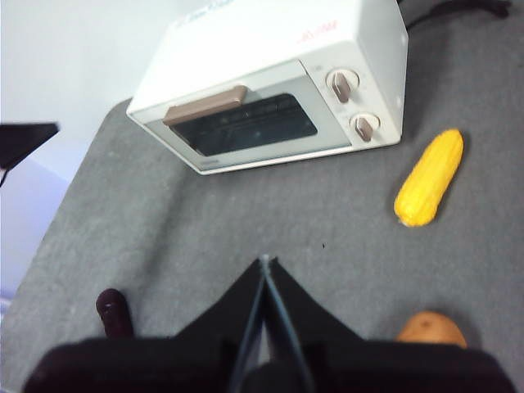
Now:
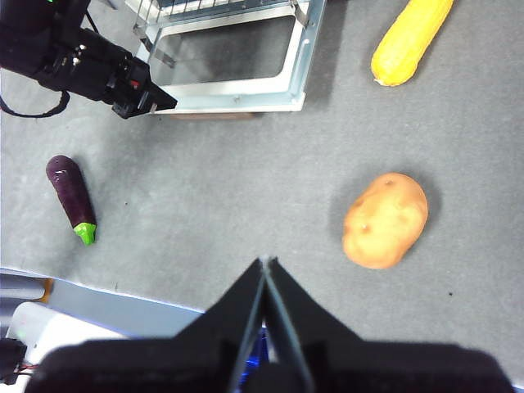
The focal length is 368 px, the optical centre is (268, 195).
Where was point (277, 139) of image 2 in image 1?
[313, 273]
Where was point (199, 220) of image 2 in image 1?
hidden
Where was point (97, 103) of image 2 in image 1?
[147, 238]
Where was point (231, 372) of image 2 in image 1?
on the gripper
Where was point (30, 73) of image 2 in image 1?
moved
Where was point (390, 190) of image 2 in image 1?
[428, 330]
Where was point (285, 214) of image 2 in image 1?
hidden
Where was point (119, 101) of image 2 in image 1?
moved
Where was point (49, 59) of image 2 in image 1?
moved
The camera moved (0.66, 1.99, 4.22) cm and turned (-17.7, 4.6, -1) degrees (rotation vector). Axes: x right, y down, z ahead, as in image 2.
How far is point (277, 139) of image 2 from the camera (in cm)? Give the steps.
Same point in image 1: (313, 273)
Lens distortion: small
Without the rotation = (313, 273) rotated by (17.7, -4.6, 1) degrees = (282, 158)
Shift in y = 158 − 139 = 19 px
Pixels from centre = 158 − 195 = -37 px
Depth = (focal length × move down − pixels from centre × move ahead) / shift = (368 × 1.99 − (-37) × 4.22) / 19 = (732.32 − (-156.14)) / 19 = 888.46 / 19 = 46.8 cm
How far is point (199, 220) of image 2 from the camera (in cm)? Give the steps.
Same point in image 1: hidden, so can't triangulate
Depth by eye ≈ 47.8 cm
